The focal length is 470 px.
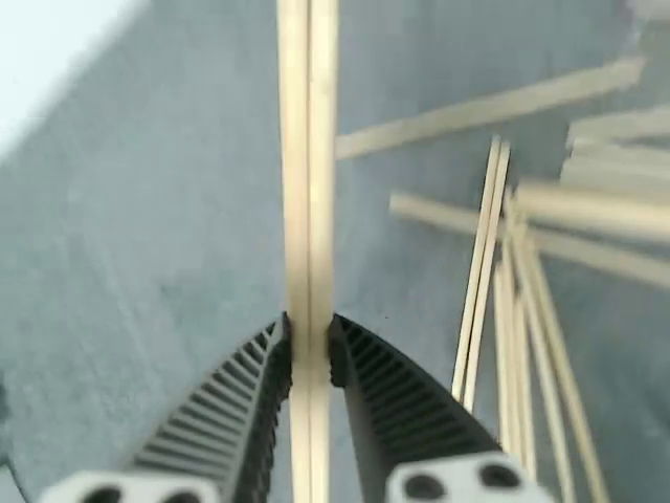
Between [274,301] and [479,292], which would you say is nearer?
[479,292]

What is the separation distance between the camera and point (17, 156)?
410 mm

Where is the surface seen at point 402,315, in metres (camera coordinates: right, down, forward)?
(0.044, 0.040, 0.301)

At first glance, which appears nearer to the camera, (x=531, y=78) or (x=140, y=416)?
(x=531, y=78)

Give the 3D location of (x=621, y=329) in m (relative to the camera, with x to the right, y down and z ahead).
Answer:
(0.160, 0.043, 0.264)

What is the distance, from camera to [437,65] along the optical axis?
0.302 metres

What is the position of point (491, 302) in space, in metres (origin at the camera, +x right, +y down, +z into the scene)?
(0.095, 0.030, 0.285)

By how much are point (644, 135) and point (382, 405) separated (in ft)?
0.836

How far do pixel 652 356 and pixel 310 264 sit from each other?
9.12 inches

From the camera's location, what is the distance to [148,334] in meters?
0.359

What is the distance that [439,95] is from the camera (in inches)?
11.83

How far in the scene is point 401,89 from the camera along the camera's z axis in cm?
30.8

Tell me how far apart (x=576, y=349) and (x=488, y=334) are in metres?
0.048

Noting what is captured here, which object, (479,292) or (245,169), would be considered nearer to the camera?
(479,292)

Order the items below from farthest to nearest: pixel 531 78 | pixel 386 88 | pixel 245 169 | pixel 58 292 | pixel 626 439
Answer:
1. pixel 58 292
2. pixel 245 169
3. pixel 386 88
4. pixel 531 78
5. pixel 626 439

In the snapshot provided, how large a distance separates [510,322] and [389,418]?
208 millimetres

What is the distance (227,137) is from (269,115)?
36mm

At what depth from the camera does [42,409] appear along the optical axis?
386mm

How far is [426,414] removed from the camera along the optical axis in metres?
0.091

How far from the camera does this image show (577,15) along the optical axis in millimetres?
277

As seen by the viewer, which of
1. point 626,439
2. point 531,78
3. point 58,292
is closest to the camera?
point 626,439

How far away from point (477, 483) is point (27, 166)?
452mm

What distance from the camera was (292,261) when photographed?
0.404 ft
